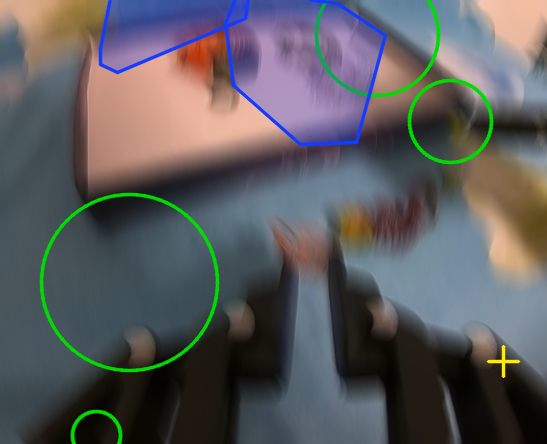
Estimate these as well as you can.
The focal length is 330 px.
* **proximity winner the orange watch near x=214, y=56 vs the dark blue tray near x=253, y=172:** dark blue tray
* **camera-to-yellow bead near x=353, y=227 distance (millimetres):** 169
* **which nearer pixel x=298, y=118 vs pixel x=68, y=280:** pixel x=68, y=280
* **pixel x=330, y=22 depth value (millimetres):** 311
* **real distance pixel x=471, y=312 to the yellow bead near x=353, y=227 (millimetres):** 84
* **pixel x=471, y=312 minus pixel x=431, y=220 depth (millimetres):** -34
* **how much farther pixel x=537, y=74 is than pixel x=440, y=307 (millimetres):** 221
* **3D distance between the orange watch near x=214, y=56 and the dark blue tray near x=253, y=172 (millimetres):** 114
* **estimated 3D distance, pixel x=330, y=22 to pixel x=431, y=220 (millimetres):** 259
